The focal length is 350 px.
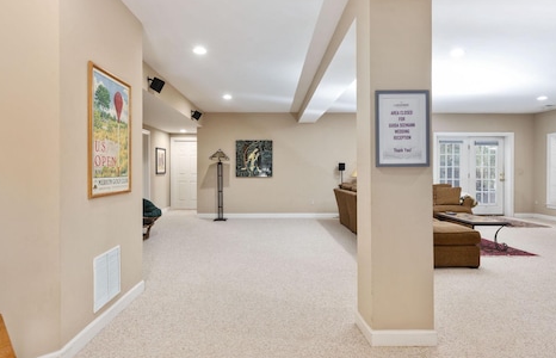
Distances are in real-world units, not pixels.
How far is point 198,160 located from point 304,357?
700 centimetres

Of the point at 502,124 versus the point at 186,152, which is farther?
the point at 186,152

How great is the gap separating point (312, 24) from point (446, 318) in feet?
9.38

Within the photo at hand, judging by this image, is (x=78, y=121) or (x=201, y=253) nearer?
(x=78, y=121)

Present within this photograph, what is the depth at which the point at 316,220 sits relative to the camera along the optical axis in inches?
317

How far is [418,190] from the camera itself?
90.6 inches

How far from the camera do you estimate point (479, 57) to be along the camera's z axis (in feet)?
14.1

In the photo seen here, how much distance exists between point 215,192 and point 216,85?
141 inches

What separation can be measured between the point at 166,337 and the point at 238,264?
1940 mm

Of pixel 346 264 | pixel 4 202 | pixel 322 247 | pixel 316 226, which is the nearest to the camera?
pixel 4 202

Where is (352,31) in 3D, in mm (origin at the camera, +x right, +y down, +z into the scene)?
(624, -1228, 2820)

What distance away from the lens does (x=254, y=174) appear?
8691 mm

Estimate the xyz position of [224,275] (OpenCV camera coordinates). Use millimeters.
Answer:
(-592, 1084, 4037)

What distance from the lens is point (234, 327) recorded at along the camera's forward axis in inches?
107

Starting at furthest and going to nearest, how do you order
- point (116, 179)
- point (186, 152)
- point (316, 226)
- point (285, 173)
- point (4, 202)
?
point (186, 152)
point (285, 173)
point (316, 226)
point (116, 179)
point (4, 202)

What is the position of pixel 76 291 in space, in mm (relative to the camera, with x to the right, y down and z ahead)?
(-1313, 736, 2390)

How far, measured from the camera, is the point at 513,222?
748 cm

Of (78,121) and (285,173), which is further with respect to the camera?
(285,173)

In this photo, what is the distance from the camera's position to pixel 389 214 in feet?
7.56

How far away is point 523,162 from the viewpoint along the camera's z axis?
8466mm

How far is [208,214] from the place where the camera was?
886 centimetres

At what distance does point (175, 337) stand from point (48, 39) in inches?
82.8

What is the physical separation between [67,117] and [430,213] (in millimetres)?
2423
